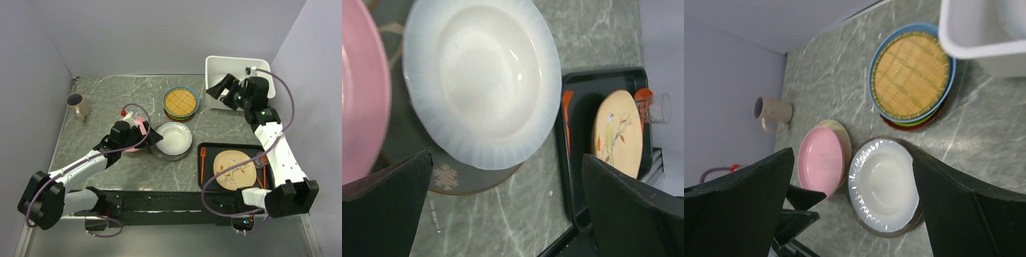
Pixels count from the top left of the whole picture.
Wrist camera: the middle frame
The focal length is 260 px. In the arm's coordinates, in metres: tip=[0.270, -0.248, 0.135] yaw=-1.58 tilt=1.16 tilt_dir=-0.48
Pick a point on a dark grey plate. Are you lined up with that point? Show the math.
Dark grey plate: at (447, 178)
Spot straight below the gripper: (411, 153)
Gap right in the image ≈ 0.027 m
Gap up in the image ≈ -0.023 m
Image right, in the arm's axes = (cos(yaw), sin(yaw)) = (cos(-1.58), sin(-1.58)) = (-0.009, -1.000)
Image up, in the arm's axes = (-sin(yaw), cos(yaw)) = (1.000, -0.009)
Move = gap right × image right + gap up × image up = 0.027 × (-0.009, -1.000) + (-0.023) × (1.000, -0.009) = (-0.023, -0.027) m
Target = tip + move = (0.270, -0.248) + (-0.023, -0.027) = (0.247, -0.275) m
Length of the move = √((-0.023)² + (-0.027)²) = 0.035 m
Lined up (within 0.02 m)? 0.035 ≥ 0.02, so no
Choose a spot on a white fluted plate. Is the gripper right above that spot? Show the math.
White fluted plate: at (481, 66)
Spot straight below the gripper: (411, 153)
Gap right in the image ≈ 0.058 m
Gap up in the image ≈ 0.089 m
Image right, in the arm's axes = (cos(yaw), sin(yaw)) = (cos(-1.58), sin(-1.58)) = (-0.009, -1.000)
Image up, in the arm's axes = (-sin(yaw), cos(yaw)) = (1.000, -0.009)
Move = gap right × image right + gap up × image up = 0.058 × (-0.009, -1.000) + 0.089 × (1.000, -0.009) = (0.088, -0.059) m
Target = tip + move = (0.270, -0.248) + (0.088, -0.059) = (0.358, -0.307) m
Length of the move = √(0.088² + (-0.059)²) = 0.106 m
Lined up (within 0.02 m)? 0.106 ≥ 0.02, so no
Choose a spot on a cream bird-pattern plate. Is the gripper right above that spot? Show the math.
Cream bird-pattern plate: at (618, 132)
Spot straight below the gripper: (411, 153)
Gap right in the image ≈ 0.400 m
Gap up in the image ≈ 0.039 m
Image right, in the arm's axes = (cos(yaw), sin(yaw)) = (cos(-1.58), sin(-1.58)) = (-0.009, -1.000)
Image up, in the arm's axes = (-sin(yaw), cos(yaw)) = (1.000, -0.009)
Move = gap right × image right + gap up × image up = 0.400 × (-0.009, -1.000) + 0.039 × (1.000, -0.009) = (0.035, -0.400) m
Target = tip + move = (0.270, -0.248) + (0.035, -0.400) = (0.305, -0.648) m
Length of the move = √(0.035² + (-0.400)²) = 0.402 m
Lined up (within 0.02 m)? 0.402 ≥ 0.02, so no
